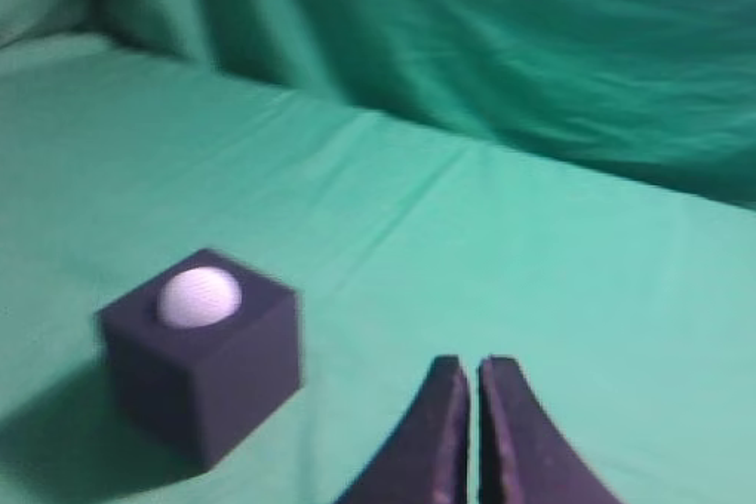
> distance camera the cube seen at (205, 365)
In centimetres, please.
39 centimeters
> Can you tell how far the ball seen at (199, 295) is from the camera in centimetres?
41 centimeters
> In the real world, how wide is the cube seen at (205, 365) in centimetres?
12 centimeters
